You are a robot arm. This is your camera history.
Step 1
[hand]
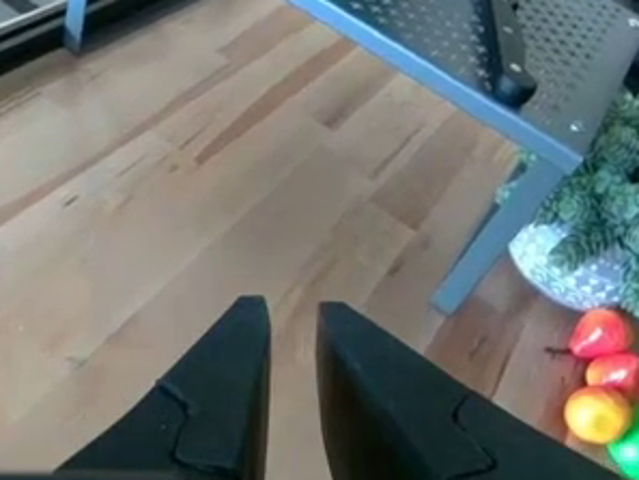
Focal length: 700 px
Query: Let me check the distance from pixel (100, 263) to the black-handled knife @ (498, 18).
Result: 10.1 inches.
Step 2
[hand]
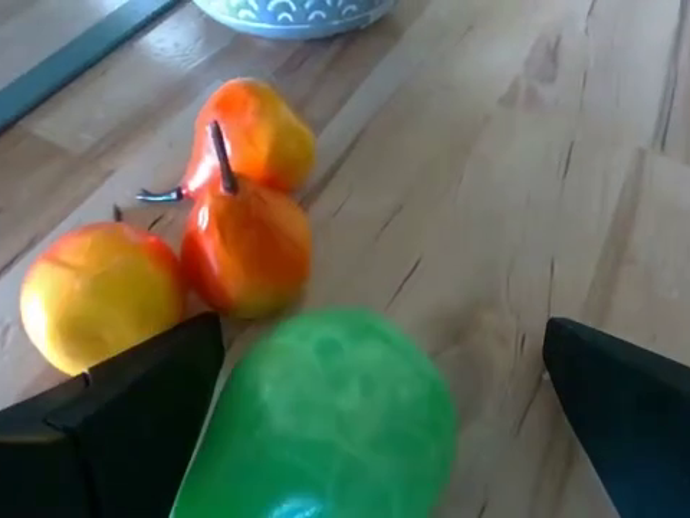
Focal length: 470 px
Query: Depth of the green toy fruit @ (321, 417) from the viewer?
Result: 3.1 inches.
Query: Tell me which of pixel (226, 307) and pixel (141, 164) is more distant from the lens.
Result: Pixel (141, 164).
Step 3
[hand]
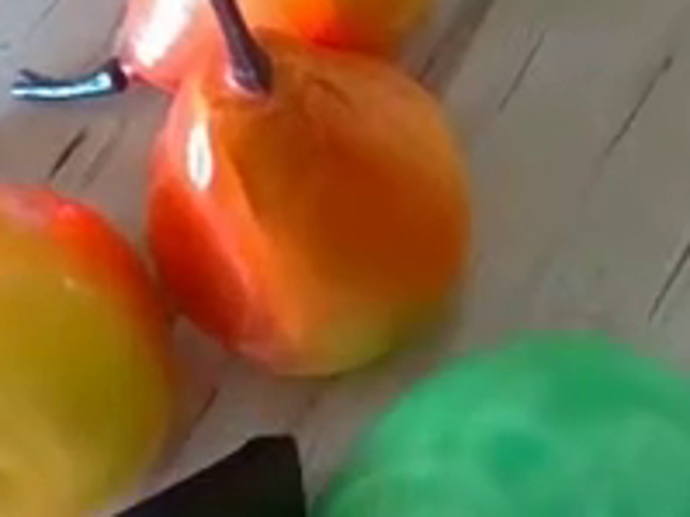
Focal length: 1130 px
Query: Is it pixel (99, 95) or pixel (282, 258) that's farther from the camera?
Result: Pixel (99, 95).
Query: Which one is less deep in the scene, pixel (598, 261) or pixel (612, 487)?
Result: Pixel (612, 487).
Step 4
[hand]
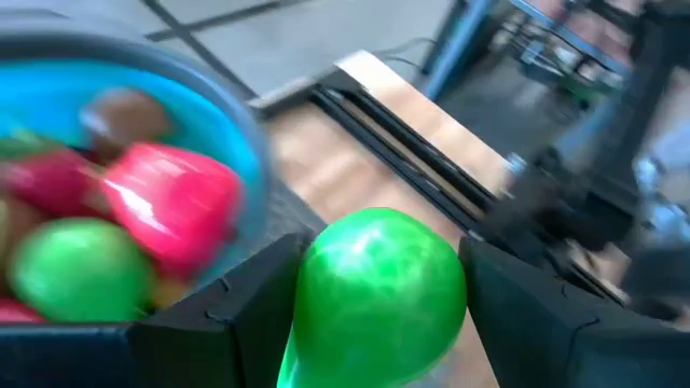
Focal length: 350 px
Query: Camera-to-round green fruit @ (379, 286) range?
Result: 3.4 inches.
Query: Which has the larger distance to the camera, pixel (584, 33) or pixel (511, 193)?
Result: Pixel (584, 33).
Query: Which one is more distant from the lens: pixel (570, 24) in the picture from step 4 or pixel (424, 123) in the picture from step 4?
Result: Pixel (570, 24) in the picture from step 4.
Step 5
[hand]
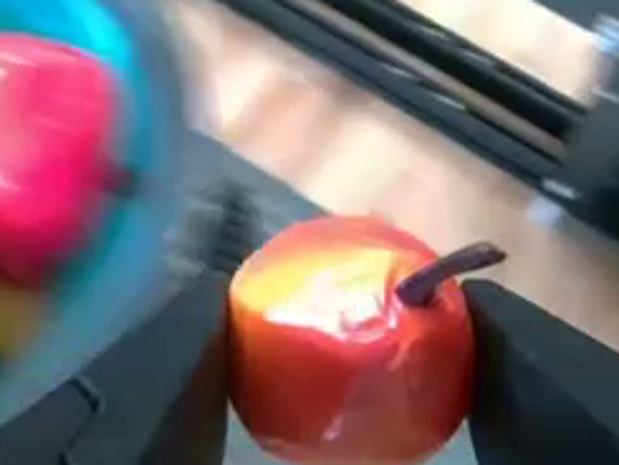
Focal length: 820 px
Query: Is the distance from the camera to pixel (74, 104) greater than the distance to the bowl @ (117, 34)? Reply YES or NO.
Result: NO.
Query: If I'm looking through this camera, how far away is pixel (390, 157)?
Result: 20.1 inches.
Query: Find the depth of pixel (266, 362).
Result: 3.7 inches.
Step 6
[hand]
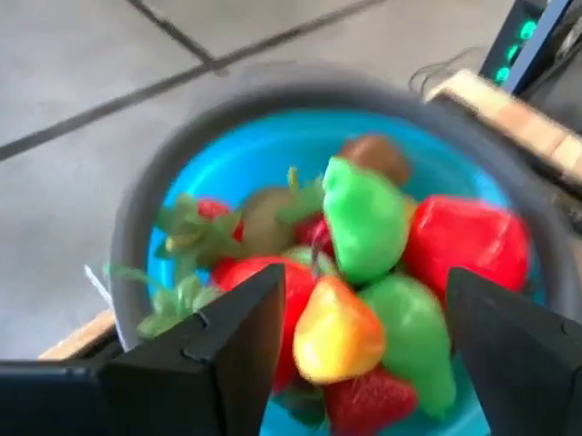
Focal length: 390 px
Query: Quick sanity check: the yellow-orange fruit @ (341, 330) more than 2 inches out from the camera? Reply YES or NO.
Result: YES.
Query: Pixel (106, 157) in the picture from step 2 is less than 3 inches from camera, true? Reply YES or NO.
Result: NO.
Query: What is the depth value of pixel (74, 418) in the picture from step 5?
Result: 2.7 inches.
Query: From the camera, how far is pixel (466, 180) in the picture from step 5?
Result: 20.3 inches.
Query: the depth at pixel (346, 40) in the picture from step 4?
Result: 83.2 inches.
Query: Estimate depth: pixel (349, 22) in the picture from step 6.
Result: 91.3 inches.
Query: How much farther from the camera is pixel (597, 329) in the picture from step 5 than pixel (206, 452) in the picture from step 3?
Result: 13.8 inches.
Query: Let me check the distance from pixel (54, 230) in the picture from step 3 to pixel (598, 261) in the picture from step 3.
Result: 2.2 inches.
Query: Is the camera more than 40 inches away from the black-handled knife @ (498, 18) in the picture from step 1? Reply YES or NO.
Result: NO.
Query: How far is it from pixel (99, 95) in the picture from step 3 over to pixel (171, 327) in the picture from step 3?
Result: 1.5 inches.
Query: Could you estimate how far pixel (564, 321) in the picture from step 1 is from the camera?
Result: 18.8 inches.
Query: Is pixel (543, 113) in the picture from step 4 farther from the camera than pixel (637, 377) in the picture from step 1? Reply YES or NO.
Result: YES.
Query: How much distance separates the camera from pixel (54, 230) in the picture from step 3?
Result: 4.3 inches.
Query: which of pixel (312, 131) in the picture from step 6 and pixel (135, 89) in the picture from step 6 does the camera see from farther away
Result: Pixel (135, 89) in the picture from step 6.
